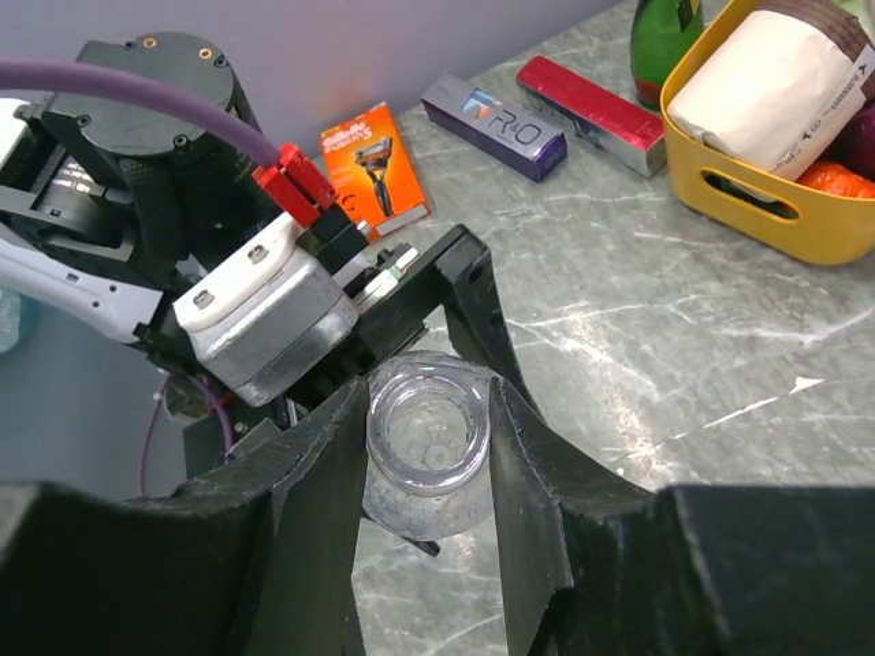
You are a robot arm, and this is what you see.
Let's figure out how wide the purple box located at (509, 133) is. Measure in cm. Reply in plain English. Something like 5.4 cm.
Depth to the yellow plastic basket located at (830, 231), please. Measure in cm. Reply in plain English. Roughly 39.9 cm from the viewpoint.
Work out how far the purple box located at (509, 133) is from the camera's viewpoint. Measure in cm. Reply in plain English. It's roughly 57.8 cm from the lens.
